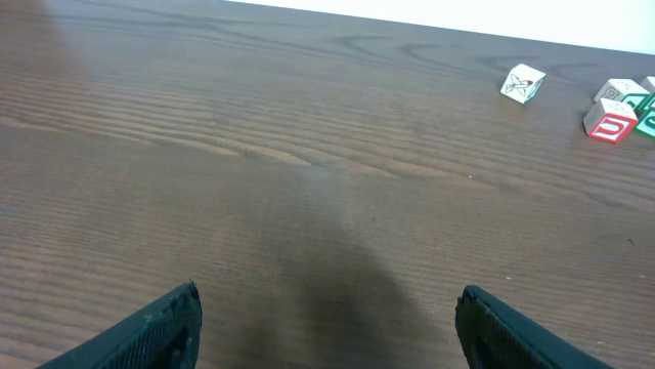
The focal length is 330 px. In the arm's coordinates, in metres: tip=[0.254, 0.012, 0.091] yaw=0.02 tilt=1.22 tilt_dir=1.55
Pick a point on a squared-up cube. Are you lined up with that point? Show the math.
Squared-up cube: pixel (610, 118)
Where the gripper would land, going straight down: below the image
Error right in the image ≈ 0.285 m
Error up in the image ≈ 0.230 m
Image right, in the arm's axes = (cos(yaw), sin(yaw)) = (cos(0.02), sin(0.02)) = (1.000, 0.020)
Image up, in the arm's axes = (-sin(yaw), cos(yaw)) = (-0.020, 1.000)
Move = error right × image right + error up × image up = 0.285 × (1.000, 0.020) + 0.230 × (-0.020, 1.000) = (0.280, 0.236) m
Goal = tip + move = (0.254, 0.012) + (0.280, 0.236) = (0.534, 0.248) m
Length of the move = √(0.280² + 0.236²) = 0.366 m
Lined up (within 0.02 m)? 0.366 ≥ 0.02, so no
